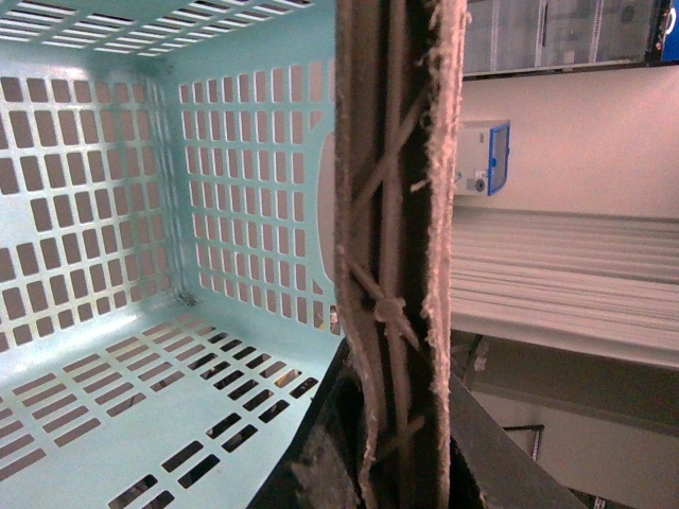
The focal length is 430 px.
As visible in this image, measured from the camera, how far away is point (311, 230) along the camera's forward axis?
29.3cm

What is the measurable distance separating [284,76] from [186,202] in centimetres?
13.8

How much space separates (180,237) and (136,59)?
0.14m

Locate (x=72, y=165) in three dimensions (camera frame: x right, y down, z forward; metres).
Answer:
(-0.180, -0.064, 0.284)

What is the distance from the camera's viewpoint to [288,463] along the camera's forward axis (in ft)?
0.20

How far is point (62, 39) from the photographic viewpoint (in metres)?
0.25

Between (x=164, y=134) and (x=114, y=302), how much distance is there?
13.7cm

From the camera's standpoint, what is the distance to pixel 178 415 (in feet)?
0.91

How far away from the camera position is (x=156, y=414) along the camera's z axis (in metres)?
0.28

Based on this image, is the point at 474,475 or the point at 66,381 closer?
the point at 474,475

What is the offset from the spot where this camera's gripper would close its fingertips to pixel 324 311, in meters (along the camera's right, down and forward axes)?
(-0.021, 0.018, 0.205)

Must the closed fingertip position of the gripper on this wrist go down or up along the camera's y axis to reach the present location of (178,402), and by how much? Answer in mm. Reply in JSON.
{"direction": "down", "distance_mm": 78}

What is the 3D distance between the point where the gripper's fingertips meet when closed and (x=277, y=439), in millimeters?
193

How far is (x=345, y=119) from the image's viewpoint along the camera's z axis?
2.72 inches

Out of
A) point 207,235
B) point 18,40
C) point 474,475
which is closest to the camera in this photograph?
point 474,475

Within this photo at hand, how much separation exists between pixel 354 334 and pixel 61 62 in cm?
29.6

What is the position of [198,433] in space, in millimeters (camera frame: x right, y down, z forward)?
(-88, 109, 265)

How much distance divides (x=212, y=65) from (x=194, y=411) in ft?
0.77

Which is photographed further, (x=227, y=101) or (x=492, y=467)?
(x=227, y=101)

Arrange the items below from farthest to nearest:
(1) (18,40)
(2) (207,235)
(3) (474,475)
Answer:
(2) (207,235) > (1) (18,40) > (3) (474,475)

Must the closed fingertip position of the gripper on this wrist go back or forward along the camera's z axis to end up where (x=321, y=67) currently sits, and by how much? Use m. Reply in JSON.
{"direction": "forward", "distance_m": 0.144}

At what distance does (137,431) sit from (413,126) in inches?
10.68

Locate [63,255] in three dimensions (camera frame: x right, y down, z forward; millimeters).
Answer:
(-192, -4, 293)

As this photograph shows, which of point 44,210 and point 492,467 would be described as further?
point 44,210

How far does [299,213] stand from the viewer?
0.968 ft

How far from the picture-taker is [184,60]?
0.29 metres

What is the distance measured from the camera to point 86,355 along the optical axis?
31.5cm
